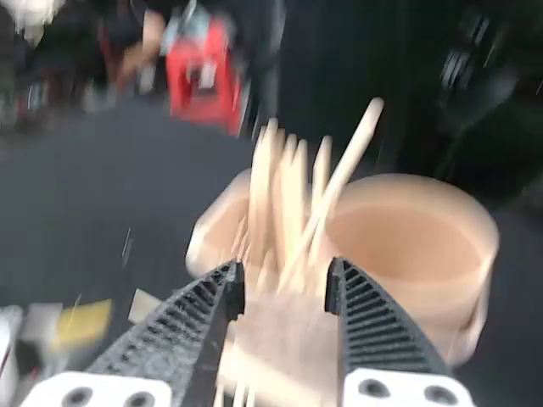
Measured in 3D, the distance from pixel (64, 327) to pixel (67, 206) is sixteen centimetres.
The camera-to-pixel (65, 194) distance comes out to forty-seven centimetres.
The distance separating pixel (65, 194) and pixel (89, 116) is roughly seventeen centimetres.
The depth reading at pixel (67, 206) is forty-five centimetres.
